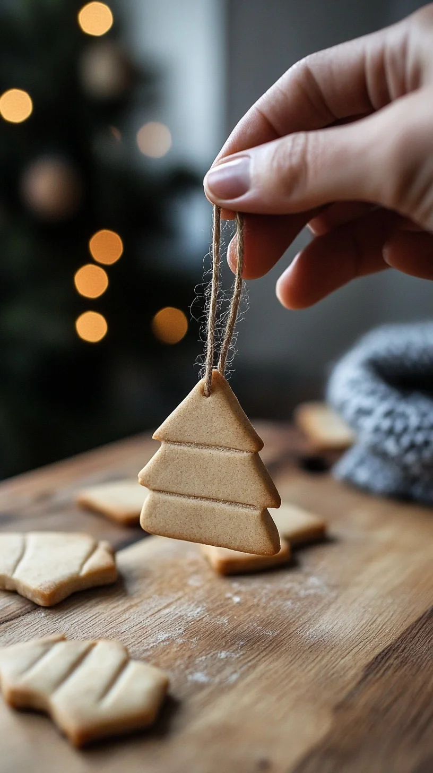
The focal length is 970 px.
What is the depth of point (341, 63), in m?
0.32
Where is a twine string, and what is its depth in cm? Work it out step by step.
Pixel: (214, 299)
Edge pixels: (208, 396), (237, 213)
Span in pixels = √((237 − 208)² + (396 − 213)²) = 185 px
Actual span ≈ 5.8 cm
Distance = focal length × actual span ÷ span in pixels = 970 × 5.8 ÷ 185 = 30.4 cm
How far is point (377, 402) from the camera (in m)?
0.41
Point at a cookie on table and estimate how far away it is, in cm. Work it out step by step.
Pixel: (288, 533)
Edge pixels: (214, 569), (322, 520)
Span in pixels = √((322 − 214)² + (569 − 520)²) = 119 px
Actual span ≈ 4.5 cm
Distance = focal length × actual span ÷ span in pixels = 970 × 4.5 ÷ 119 = 36.7 cm
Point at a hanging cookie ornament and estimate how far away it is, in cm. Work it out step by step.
Pixel: (213, 452)
Edge pixels: (209, 544), (216, 207)
Span in pixels = √((216 − 209)² + (544 − 207)²) = 337 px
Actual span ≈ 10.6 cm
Distance = focal length × actual span ÷ span in pixels = 970 × 10.6 ÷ 337 = 30.5 cm
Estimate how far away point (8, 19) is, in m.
0.52
